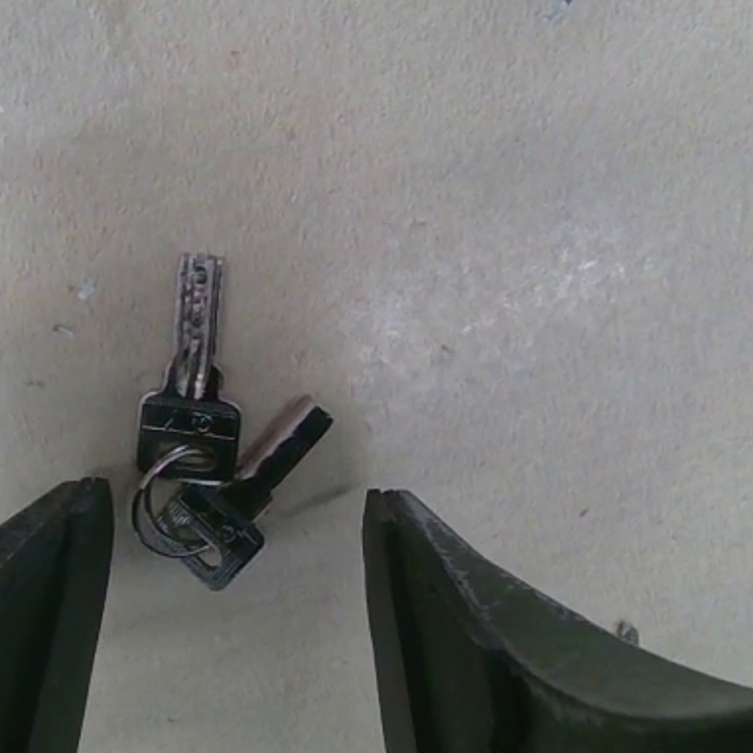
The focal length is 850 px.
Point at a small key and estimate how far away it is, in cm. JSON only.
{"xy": [190, 416], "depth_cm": 15.0}
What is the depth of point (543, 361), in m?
0.16
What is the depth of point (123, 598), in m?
0.16
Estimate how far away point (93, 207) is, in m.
0.14
